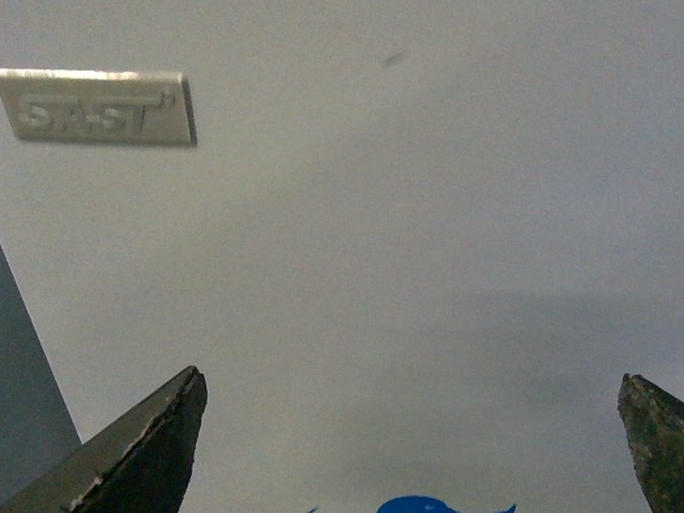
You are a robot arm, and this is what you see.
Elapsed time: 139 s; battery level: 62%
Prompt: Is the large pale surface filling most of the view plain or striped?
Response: Plain

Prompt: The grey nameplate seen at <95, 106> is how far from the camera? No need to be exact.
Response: ~19cm

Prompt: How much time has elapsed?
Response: 139 s

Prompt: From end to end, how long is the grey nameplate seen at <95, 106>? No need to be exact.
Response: ~7cm

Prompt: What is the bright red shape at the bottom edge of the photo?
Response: The shape at the bottom edge is blue, not red, and only its top part is in view.

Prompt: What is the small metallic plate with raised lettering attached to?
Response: It is attached to the large pale surface.

